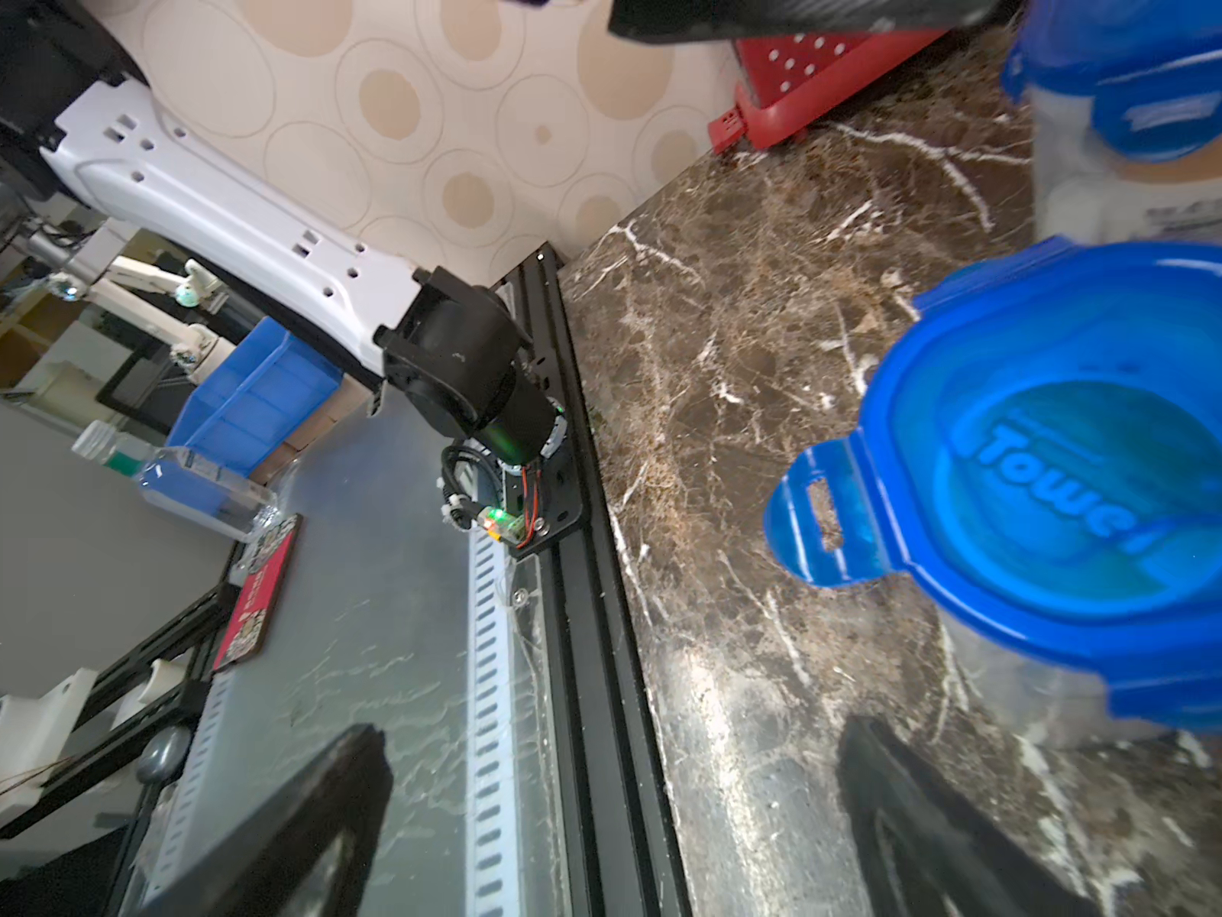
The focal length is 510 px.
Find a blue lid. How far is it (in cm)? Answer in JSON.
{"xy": [1095, 450], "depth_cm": 10.0}
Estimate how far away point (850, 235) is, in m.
0.370
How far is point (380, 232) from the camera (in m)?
0.609
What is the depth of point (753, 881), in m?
0.218
